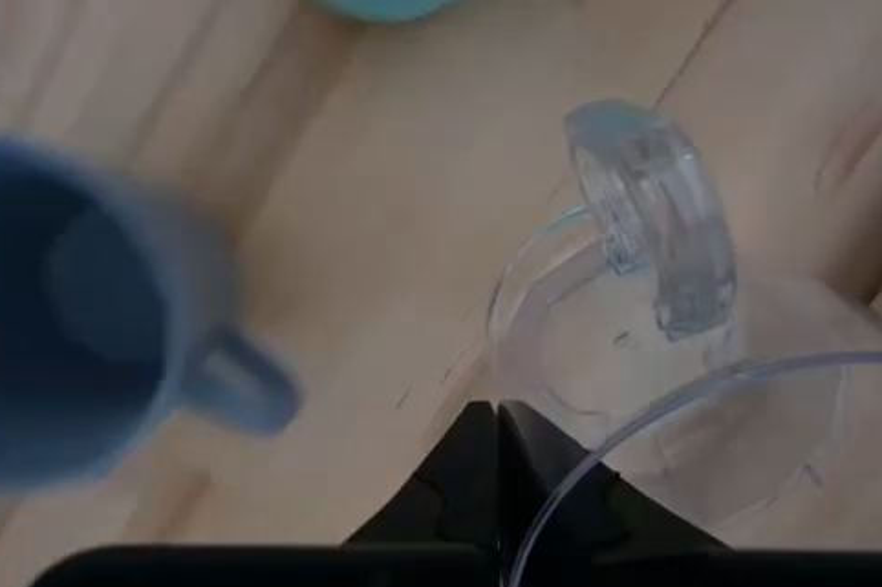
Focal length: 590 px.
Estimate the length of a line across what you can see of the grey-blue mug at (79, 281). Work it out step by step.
Real span: about 7.6 cm
Endpoints: (79, 167), (79, 474)
Span in pixels = 474 - 167 = 307 px
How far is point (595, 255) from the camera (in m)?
0.253
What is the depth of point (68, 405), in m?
0.182
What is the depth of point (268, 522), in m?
0.262
